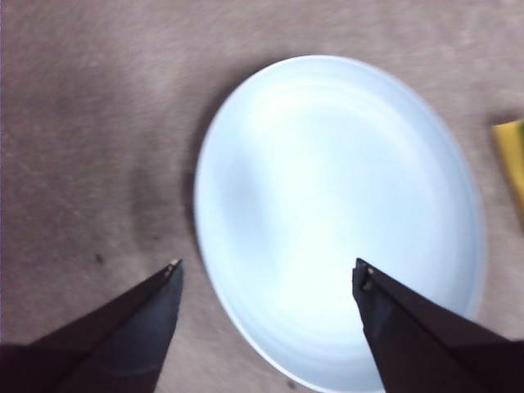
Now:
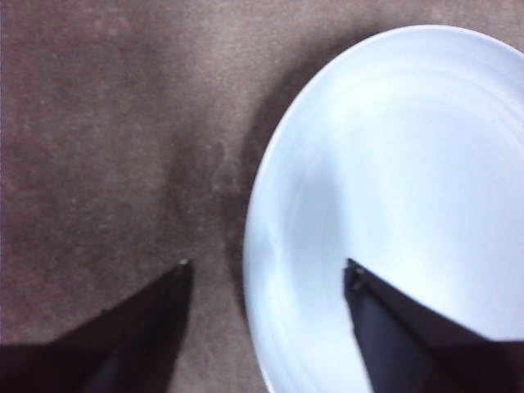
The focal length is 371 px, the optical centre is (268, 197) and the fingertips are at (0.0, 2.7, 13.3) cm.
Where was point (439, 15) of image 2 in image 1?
[328, 49]
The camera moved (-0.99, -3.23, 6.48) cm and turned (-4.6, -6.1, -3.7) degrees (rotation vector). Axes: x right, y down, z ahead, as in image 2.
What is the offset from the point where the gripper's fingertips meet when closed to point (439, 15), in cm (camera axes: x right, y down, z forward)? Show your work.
In image 1: (328, 49)
Lens distortion: small
With the camera's turn undone = (328, 49) rotated by (4.6, 6.1, 3.7) degrees = (384, 15)
Parallax in x = 384 - 439 = -55 px
Pixels from centre = 384 - 268 = 116 px
Depth = (focal length * move right - pixels from centre * move ahead) / parallax = (371 * (-0.99) - 116 * 6.48) / (-55) = (-367.29 - 751.68) / (-55) = -1118.97 / (-55) = 20.3 cm
Right of the camera = (x - centre x) * depth / focal length = (439 - 268) * 20.3 / 371 = 9.4 cm
Down from the camera = (y - centre y) * depth / focal length = (15 - 197) * 20.3 / 371 = -10.0 cm
From the fingertips = (right, down, depth) - fingertips = (9.4, -10.0, 20.3) - (0.0, 2.7, 13.3) = (9.4, -12.7, 7.0) cm
Between the fingers? no
